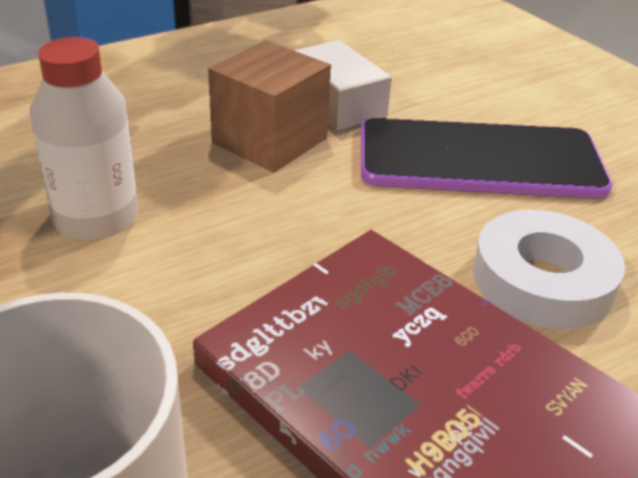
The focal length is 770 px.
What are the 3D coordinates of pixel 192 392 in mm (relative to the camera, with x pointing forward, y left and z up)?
(342, 56, -68)

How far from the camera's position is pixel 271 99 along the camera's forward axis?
446 millimetres

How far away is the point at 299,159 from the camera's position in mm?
491

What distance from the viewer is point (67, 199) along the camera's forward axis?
0.402m

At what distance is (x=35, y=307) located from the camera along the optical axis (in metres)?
0.247

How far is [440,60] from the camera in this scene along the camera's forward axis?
23.95 inches

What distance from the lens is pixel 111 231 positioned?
1.382 ft

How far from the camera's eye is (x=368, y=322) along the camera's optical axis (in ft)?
1.176

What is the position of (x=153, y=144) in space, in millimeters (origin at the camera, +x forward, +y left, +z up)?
(498, 108, 62)

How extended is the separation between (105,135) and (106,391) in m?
0.157

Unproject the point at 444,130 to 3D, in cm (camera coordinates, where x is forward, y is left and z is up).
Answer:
(50.9, -8.2, 7.1)

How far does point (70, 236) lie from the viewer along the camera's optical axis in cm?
42.0

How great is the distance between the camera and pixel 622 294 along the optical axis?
405 millimetres
